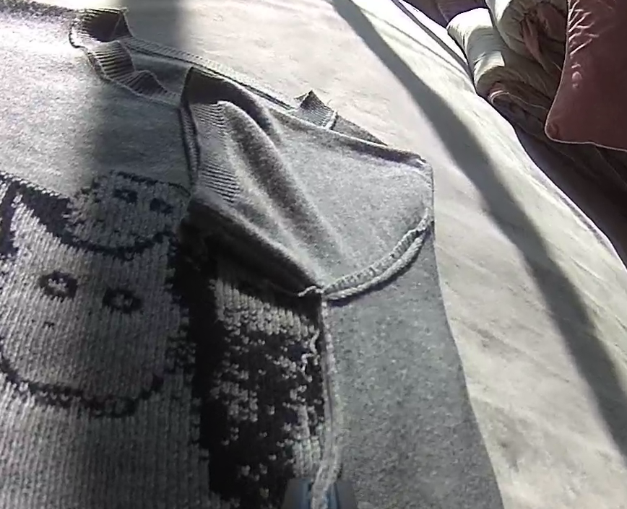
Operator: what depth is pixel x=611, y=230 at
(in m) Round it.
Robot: Approximately 0.71 meters.
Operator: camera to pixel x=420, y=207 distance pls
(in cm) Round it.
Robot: Approximately 34 centimeters.
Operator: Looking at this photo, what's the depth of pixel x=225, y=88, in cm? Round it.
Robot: Approximately 31 centimeters.
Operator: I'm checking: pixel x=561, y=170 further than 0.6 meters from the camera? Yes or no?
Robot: Yes.
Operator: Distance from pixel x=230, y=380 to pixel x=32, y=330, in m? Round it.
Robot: Approximately 0.07 meters.
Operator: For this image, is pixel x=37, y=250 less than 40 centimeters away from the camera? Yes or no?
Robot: Yes.
